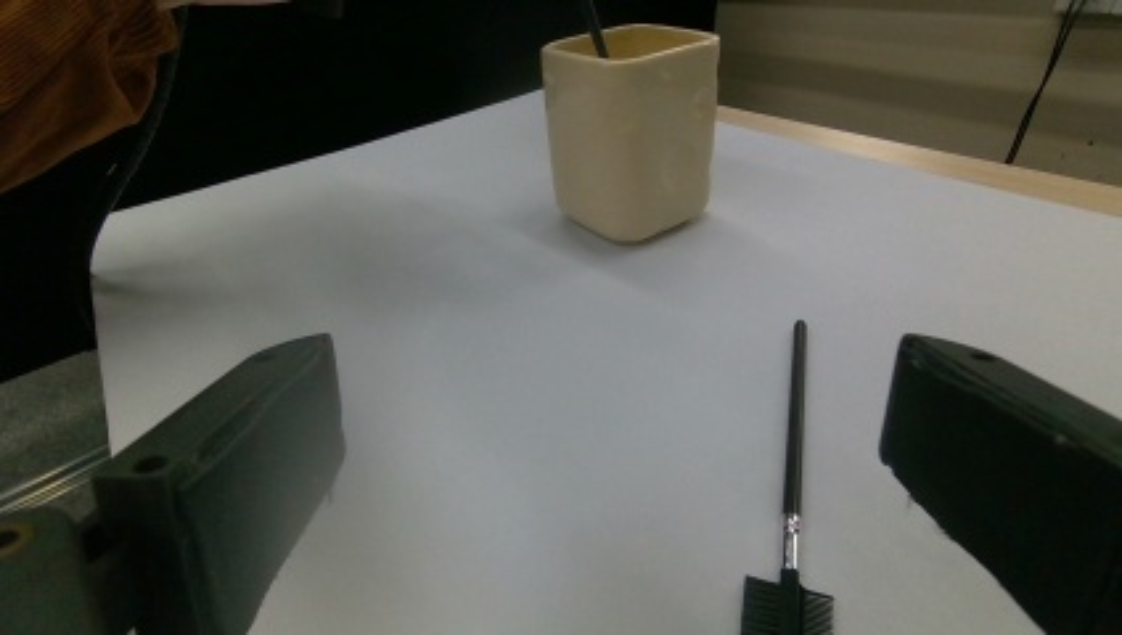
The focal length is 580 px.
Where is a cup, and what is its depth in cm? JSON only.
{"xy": [633, 99], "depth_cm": 29.9}
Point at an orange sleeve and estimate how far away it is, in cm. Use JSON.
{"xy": [91, 43], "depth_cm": 28.2}
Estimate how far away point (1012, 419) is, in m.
0.068
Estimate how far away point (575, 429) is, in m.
0.238
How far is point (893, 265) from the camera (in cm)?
31.1
